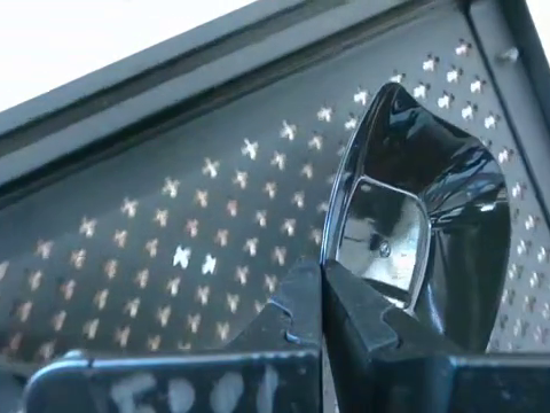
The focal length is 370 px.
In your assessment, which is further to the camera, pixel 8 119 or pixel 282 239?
pixel 282 239

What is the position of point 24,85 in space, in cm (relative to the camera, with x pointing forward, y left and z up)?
(12.1, 8.0, 3.9)

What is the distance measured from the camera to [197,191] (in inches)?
5.32

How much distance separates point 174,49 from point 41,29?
48 mm

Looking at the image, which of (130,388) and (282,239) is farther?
(282,239)

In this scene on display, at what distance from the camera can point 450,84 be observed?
14.3cm

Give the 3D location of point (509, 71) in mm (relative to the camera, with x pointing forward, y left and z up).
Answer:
(146, -95, 55)

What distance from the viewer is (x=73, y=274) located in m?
0.131

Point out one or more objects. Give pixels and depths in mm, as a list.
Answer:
- glossy black mini plate (414, 231): 128 mm
- black perforated tray (151, 231): 134 mm

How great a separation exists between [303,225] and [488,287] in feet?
0.241

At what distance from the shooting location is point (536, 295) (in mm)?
156

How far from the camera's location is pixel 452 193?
0.131m

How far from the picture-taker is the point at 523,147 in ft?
0.493

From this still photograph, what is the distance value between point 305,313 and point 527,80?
14.5cm

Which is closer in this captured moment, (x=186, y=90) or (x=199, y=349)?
(x=186, y=90)

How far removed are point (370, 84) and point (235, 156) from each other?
2.33 inches

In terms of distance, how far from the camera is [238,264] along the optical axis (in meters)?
0.140

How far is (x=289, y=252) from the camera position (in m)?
0.142
